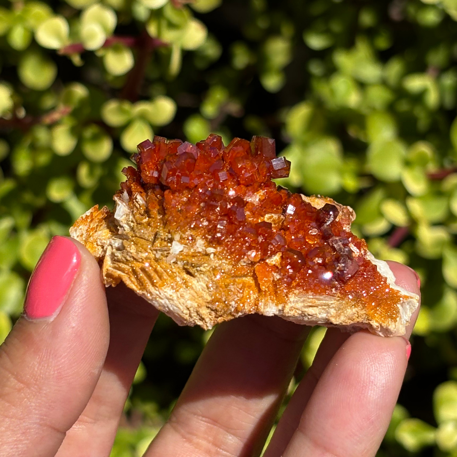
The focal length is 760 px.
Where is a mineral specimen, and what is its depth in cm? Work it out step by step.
Location: (238, 241)
Edges: (92, 209), (416, 299)
Span in pixels = sqrt((416 - 92)**2 + (299 - 209)**2) = 336 px
True span ~ 5.8 cm
Depth = focal length * true span / span in pixels = 760 * 5.8 / 336 = 13.1 cm
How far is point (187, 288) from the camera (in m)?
0.13
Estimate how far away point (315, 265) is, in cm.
13.2
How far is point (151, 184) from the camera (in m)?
0.13
